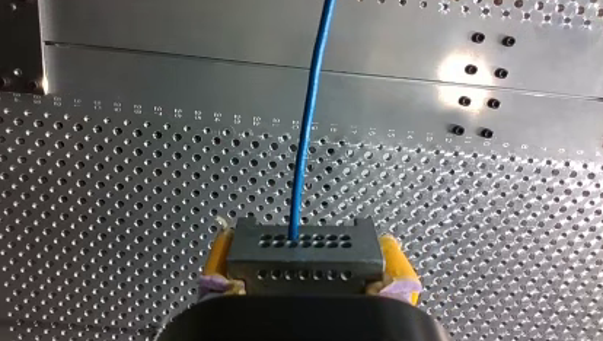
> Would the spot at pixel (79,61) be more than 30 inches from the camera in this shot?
No.
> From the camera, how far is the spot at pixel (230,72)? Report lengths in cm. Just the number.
43.5
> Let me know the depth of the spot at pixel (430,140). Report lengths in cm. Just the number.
45.7
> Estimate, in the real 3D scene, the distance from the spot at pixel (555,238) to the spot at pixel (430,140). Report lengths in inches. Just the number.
7.4
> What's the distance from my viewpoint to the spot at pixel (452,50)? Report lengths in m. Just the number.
0.431
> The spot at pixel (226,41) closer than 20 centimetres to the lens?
No.
